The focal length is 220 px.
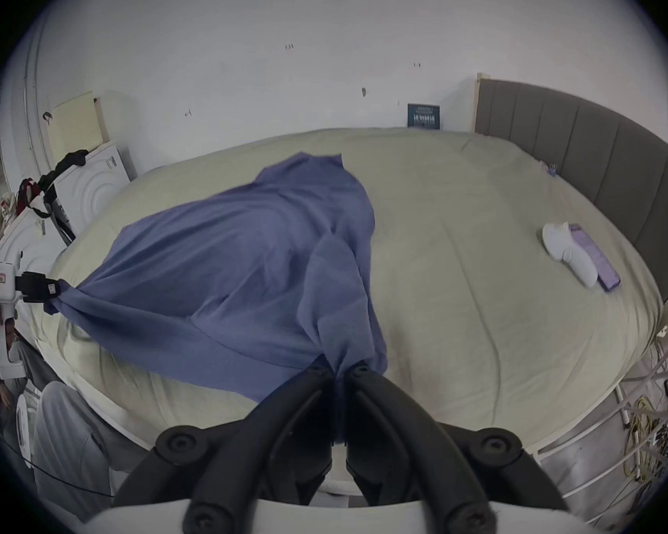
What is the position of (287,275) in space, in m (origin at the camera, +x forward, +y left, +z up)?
(0.260, 0.055, -0.010)

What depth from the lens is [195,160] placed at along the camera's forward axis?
892 mm

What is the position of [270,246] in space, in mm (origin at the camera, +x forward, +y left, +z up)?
(297, 88, 28)

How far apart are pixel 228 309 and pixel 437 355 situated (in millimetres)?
220

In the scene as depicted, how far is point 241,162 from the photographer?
25.44 inches

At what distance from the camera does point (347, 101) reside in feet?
2.875

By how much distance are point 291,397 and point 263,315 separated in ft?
0.522

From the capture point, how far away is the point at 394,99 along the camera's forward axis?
2.794ft

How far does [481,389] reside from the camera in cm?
14.9

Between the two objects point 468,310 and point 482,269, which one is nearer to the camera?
point 468,310

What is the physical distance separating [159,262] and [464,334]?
0.445 metres

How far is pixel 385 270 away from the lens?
0.259 metres

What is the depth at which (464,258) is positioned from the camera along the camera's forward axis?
0.259 m

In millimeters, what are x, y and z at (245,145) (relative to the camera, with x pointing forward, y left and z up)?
(886, 425, 570)

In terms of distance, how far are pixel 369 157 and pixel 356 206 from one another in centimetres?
29.0

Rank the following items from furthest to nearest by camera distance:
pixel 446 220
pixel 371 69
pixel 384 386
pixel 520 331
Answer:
pixel 371 69 → pixel 446 220 → pixel 520 331 → pixel 384 386

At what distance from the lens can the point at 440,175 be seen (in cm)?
42.4

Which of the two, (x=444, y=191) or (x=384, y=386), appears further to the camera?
(x=444, y=191)

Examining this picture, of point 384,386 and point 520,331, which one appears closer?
point 384,386

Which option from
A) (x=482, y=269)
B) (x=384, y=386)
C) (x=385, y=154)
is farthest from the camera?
(x=385, y=154)

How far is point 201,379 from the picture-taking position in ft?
0.599

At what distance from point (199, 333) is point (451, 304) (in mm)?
283

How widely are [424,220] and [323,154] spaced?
40.4cm
